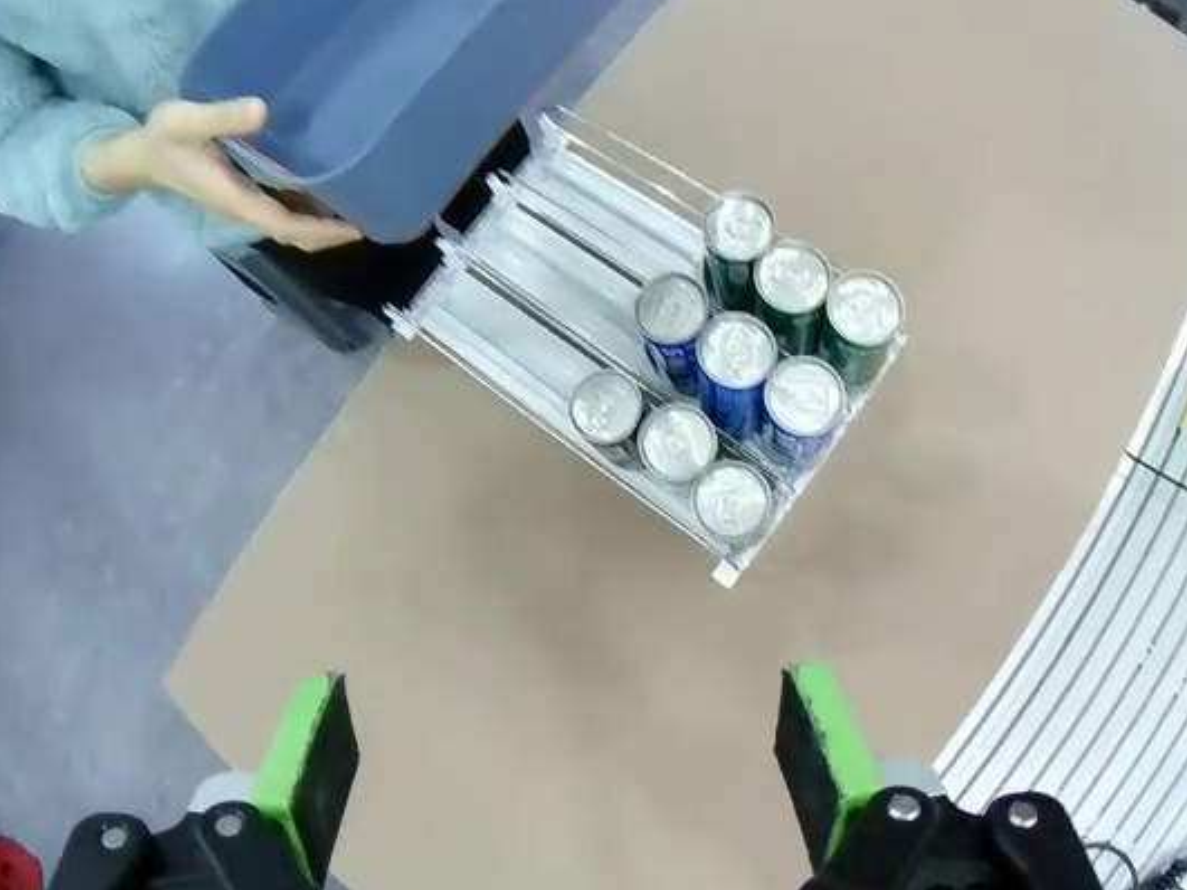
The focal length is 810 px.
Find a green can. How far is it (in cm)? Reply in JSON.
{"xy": [790, 276], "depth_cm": 51.9}
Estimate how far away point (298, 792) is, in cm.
10.6
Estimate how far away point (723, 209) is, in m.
0.540
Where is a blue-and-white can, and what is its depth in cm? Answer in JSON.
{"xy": [734, 347], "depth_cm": 51.8}
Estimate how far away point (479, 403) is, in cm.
70.5
